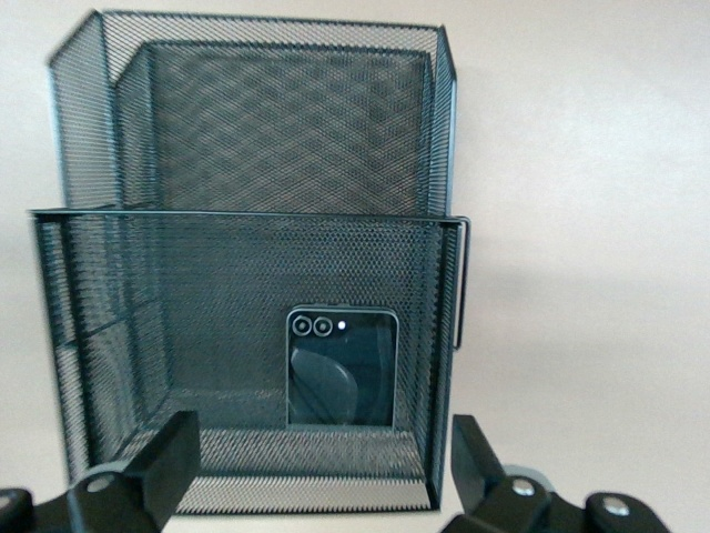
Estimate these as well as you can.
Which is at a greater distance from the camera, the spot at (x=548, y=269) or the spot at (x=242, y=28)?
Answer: spot at (x=548, y=269)
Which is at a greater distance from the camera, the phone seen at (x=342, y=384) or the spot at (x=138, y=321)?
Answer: spot at (x=138, y=321)
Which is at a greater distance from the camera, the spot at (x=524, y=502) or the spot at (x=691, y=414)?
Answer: spot at (x=691, y=414)
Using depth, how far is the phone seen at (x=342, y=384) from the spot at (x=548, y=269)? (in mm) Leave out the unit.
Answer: 250
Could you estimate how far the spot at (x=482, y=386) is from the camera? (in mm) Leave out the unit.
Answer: 437
